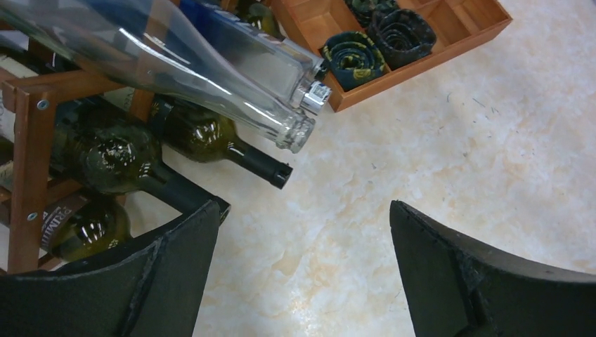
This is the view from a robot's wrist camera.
**Where should a highlight box go to cover the rack @ (31,154), right or left?**
left

**If the two vertical halves of the frame changed places, would the part of the rack @ (31,154) be found to the left of the centre line?**
no

